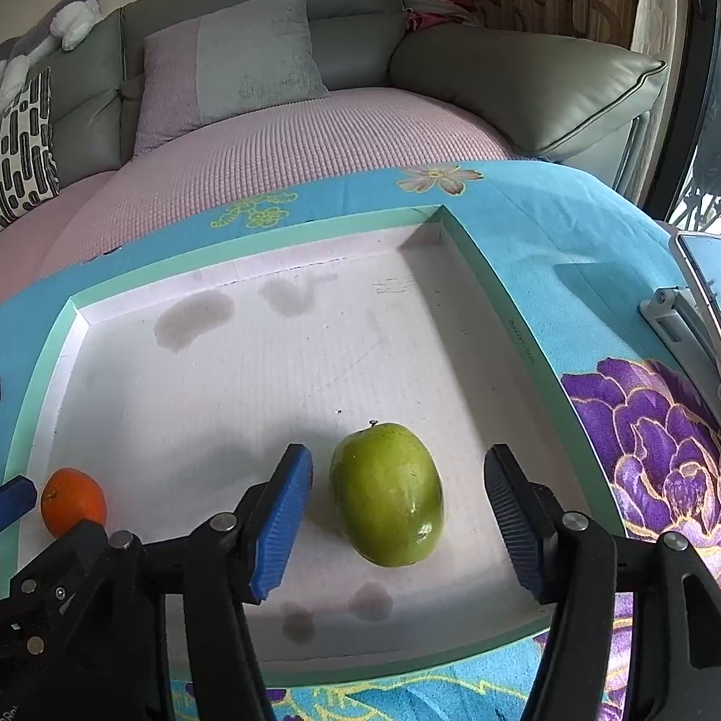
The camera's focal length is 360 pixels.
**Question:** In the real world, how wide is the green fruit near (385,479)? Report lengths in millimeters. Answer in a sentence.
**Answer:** The green fruit near (385,479) has a width of 36 millimeters.

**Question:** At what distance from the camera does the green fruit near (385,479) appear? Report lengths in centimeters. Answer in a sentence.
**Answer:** Looking through the camera, the green fruit near (385,479) is about 10.9 centimeters away.

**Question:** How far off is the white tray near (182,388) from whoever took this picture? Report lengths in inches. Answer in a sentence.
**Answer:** Measured from the camera, the white tray near (182,388) is 6.8 inches away.

